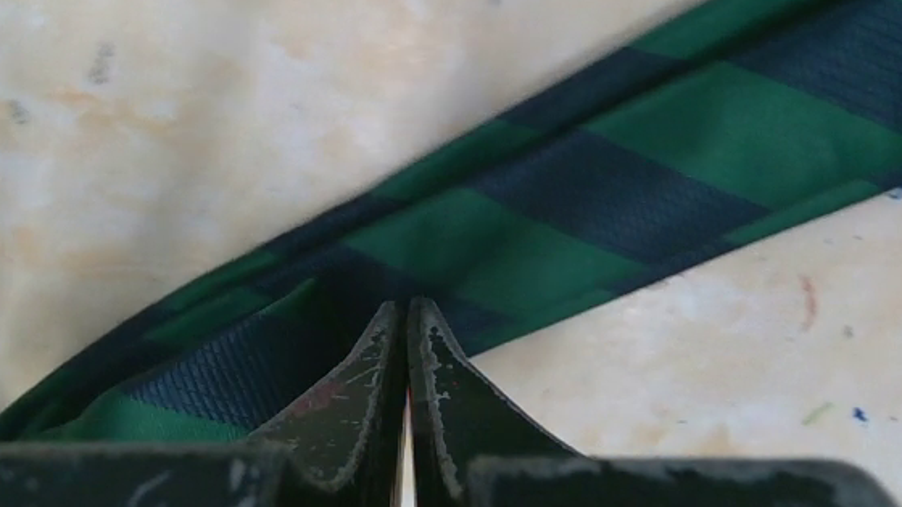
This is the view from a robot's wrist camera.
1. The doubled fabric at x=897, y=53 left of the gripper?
no
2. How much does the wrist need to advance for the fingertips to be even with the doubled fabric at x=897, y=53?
approx. 3 centimetres
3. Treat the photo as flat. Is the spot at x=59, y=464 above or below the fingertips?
below
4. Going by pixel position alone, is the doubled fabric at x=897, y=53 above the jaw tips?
yes
